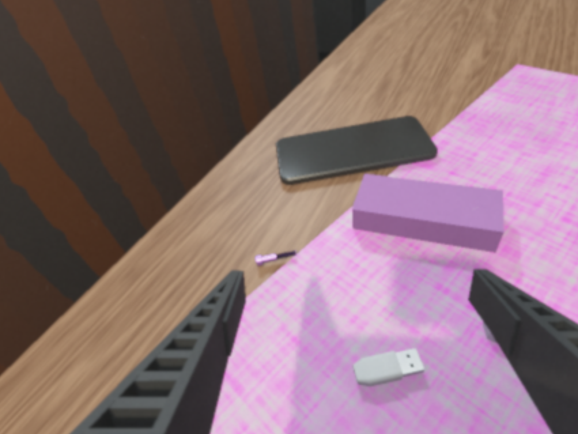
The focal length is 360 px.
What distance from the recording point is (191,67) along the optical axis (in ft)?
2.243

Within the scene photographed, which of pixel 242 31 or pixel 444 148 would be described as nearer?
pixel 444 148

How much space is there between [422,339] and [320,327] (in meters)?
0.060

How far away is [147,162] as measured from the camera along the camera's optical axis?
652mm

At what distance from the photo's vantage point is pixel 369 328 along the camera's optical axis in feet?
0.701

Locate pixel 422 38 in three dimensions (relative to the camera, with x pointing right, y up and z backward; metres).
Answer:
(0.191, 0.254, -0.510)

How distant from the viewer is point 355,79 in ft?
1.477

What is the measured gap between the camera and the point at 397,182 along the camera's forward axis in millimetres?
270

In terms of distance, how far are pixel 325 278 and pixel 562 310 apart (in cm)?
14.1

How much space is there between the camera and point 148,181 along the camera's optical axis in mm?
665

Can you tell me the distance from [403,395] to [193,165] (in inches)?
25.78

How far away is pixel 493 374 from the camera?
184mm

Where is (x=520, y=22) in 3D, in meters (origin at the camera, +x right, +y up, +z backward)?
(0.328, 0.276, -0.502)

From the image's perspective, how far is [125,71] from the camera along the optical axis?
57.4cm

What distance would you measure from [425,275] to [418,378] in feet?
0.226
